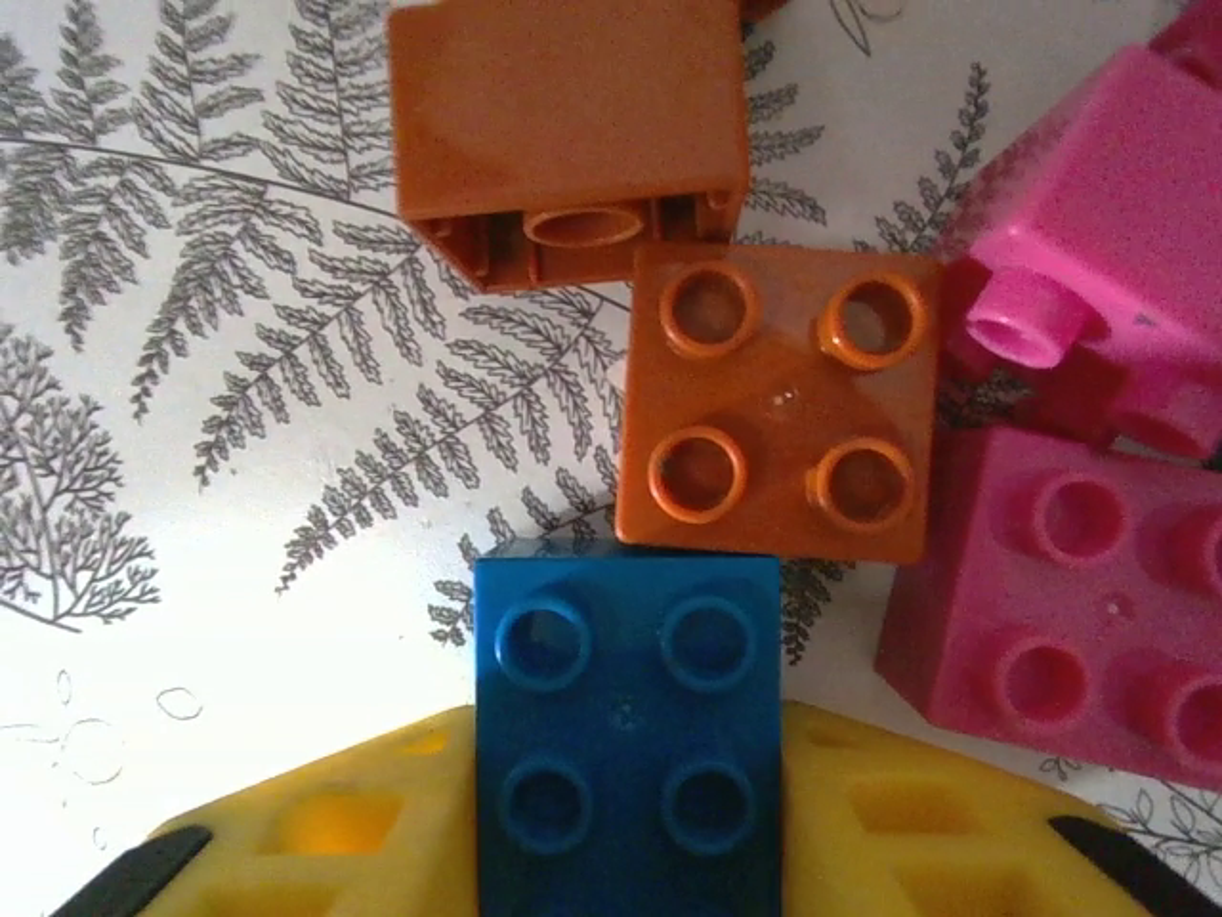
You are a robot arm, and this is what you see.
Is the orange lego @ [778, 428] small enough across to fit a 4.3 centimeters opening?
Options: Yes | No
Yes
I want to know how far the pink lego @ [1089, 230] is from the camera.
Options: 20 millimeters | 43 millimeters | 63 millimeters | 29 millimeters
63 millimeters
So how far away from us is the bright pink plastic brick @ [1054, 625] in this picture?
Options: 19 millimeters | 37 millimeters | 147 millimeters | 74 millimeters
74 millimeters
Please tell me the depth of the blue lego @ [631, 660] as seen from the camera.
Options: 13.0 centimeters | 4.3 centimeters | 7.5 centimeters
7.5 centimeters
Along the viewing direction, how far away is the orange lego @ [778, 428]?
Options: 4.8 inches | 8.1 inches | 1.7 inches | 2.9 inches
2.9 inches
